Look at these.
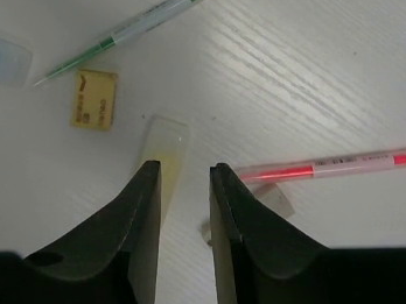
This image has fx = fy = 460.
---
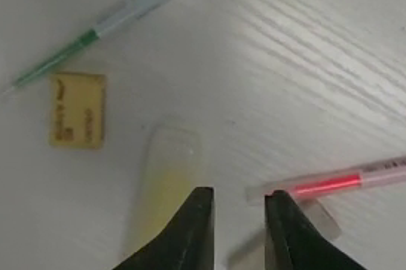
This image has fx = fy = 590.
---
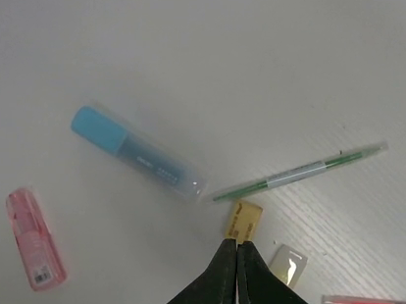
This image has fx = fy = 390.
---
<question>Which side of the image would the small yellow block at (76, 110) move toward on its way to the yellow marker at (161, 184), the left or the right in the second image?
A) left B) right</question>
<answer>B) right</answer>
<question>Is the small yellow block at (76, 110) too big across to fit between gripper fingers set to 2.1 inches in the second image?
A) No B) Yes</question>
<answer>A) No</answer>
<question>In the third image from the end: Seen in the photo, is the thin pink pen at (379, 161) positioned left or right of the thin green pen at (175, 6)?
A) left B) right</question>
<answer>B) right</answer>
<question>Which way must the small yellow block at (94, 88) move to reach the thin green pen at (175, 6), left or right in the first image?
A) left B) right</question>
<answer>B) right</answer>
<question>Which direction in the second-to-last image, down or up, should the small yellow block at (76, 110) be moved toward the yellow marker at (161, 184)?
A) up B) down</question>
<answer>B) down</answer>
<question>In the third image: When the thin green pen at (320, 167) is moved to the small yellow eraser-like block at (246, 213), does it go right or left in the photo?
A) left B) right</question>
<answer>A) left</answer>
